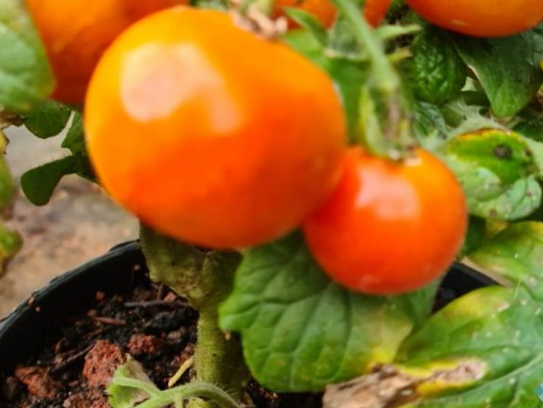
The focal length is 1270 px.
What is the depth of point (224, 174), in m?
0.172
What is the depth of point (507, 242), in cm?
23.2
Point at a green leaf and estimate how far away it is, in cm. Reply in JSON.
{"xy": [487, 351], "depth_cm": 21.6}
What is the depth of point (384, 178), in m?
0.187
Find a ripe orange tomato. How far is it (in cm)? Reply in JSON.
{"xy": [213, 129], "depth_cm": 17.1}
